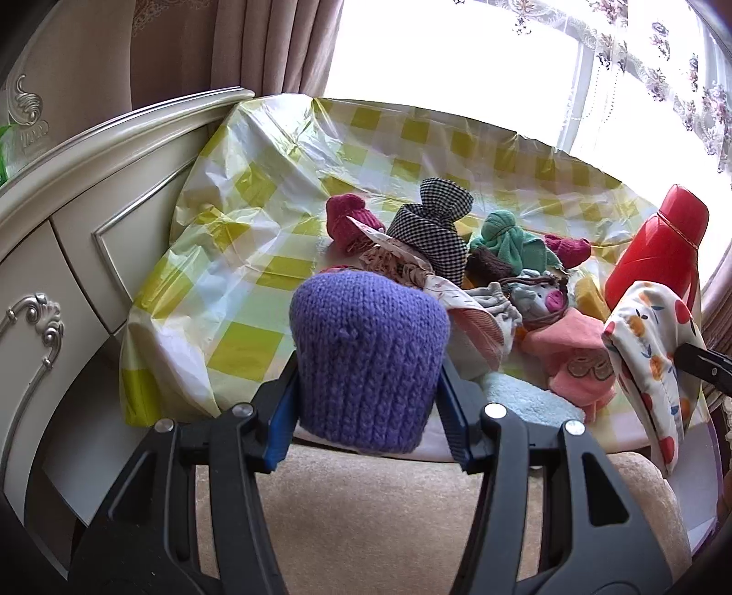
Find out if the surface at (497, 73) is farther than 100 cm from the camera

No

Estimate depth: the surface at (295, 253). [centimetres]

The surface at (295, 253) sits about 33.7 cm away.

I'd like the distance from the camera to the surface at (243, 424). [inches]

The camera is 2.7 in from the surface at (243, 424).

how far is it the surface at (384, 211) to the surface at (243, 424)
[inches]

16.3 in or so.

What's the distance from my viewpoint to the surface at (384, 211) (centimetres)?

Maybe 44.7 cm.

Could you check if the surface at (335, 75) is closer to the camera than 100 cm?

Yes

